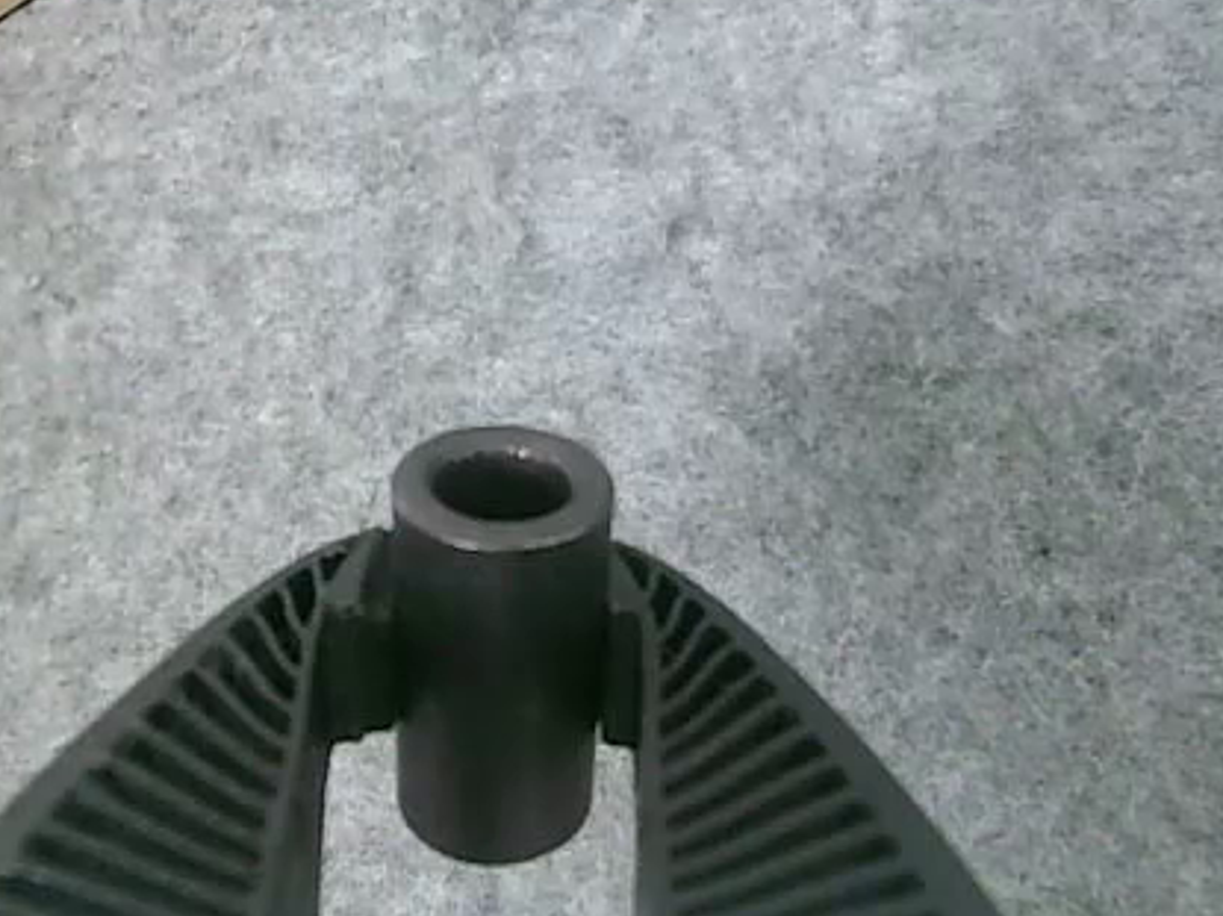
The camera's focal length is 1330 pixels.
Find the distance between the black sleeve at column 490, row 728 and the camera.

~12.1 centimetres.

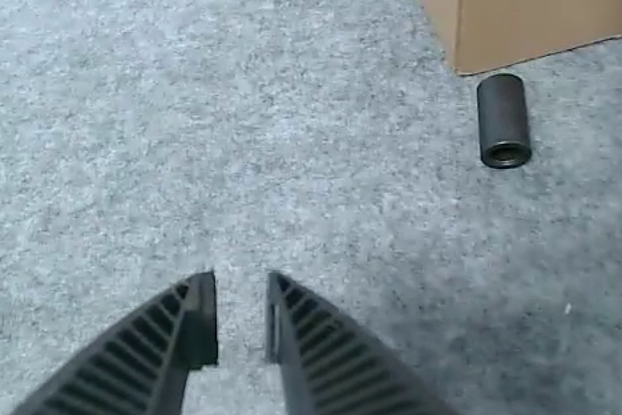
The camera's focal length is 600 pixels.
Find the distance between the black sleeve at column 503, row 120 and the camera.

~22.9 centimetres.

